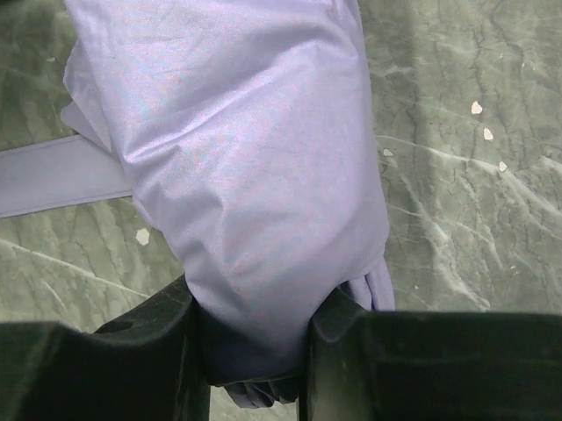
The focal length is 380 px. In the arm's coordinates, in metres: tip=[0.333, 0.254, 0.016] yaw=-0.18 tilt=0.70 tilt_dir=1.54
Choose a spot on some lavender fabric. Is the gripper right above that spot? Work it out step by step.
Lavender fabric: pixel (218, 85)
Where the gripper would land: (268, 247)
Offset right in the picture: about 0.001 m
Offset up in the picture: about 0.057 m
Picture right, in the arm's axes = (cos(yaw), sin(yaw)) = (cos(-0.18), sin(-0.18)) = (0.984, -0.179)
Picture up, in the arm's axes = (-sin(yaw), cos(yaw)) = (0.179, 0.984)
Move = offset right * picture right + offset up * picture up = 0.001 * (0.984, -0.179) + 0.057 * (0.179, 0.984) = (0.011, 0.056) m
Goal = tip + move = (0.333, 0.254) + (0.011, 0.056) = (0.344, 0.310) m
Length of the move = sqrt(0.011^2 + 0.056^2) = 0.057 m
Lined up (within 0.02 m)? 0.057 >= 0.02, so no
